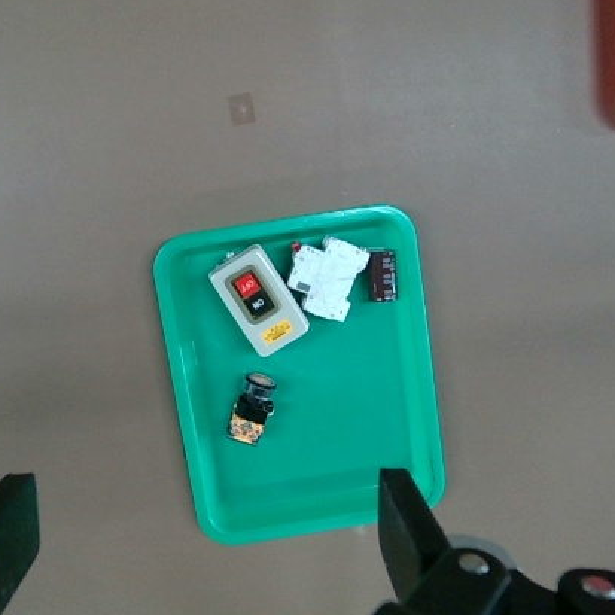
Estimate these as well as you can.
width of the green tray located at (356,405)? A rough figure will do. Probably around 10 inches.
